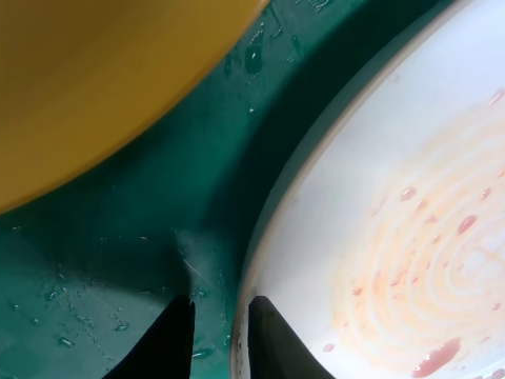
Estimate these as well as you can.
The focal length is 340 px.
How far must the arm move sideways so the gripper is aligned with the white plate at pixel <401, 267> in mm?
59 to the right
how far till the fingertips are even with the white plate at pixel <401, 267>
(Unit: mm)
16
